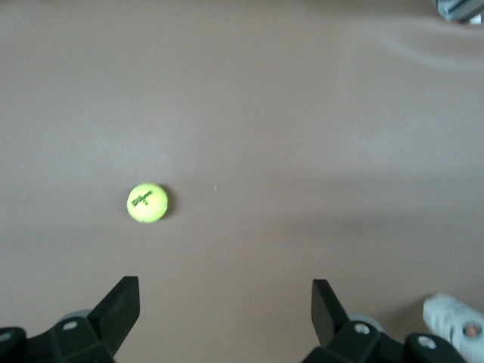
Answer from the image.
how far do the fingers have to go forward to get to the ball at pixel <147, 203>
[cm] 33.4
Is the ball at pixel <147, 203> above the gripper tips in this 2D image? yes
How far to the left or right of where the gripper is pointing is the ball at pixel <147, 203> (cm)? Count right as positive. -15.5
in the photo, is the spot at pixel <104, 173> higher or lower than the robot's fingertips higher
